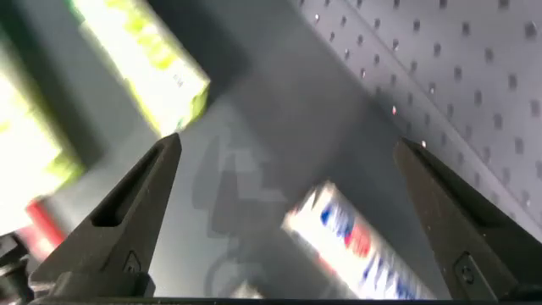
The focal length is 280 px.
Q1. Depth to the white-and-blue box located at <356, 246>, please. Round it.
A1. 20 cm.

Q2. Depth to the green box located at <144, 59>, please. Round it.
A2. 19 cm.

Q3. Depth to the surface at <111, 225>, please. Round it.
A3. 8 cm.

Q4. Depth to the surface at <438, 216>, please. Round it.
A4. 9 cm.

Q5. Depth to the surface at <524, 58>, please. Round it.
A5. 19 cm.

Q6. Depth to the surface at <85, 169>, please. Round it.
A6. 21 cm.

